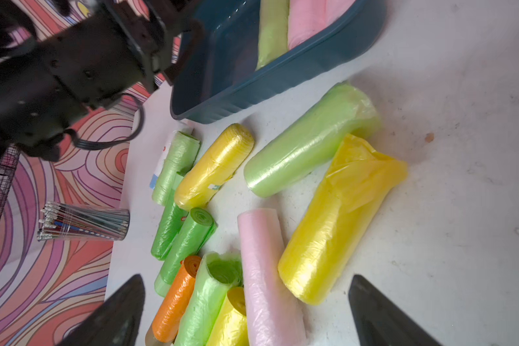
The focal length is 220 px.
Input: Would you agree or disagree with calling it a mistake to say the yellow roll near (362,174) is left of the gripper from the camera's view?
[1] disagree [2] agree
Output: 2
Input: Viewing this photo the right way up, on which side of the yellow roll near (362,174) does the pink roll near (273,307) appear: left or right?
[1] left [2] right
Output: 1
